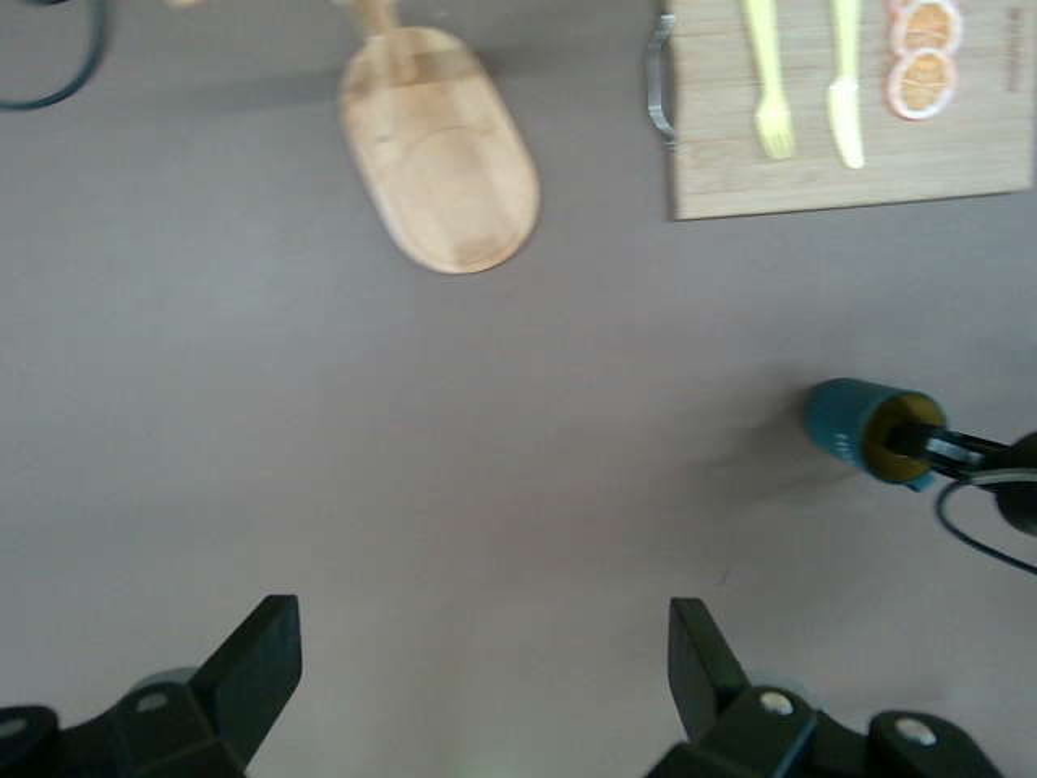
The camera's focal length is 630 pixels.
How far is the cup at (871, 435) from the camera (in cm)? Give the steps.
Actual span ≈ 7.6 cm
Endpoints: (863, 470), (883, 385)
Span in the image = √((883 - 863)² + (470 - 385)²) = 87 px
Depth = focal length · actual span / span in the image = 630 · 7.6 / 87 = 55.0 cm
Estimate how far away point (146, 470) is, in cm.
60.1
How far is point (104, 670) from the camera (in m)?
0.633
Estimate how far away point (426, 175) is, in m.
0.558
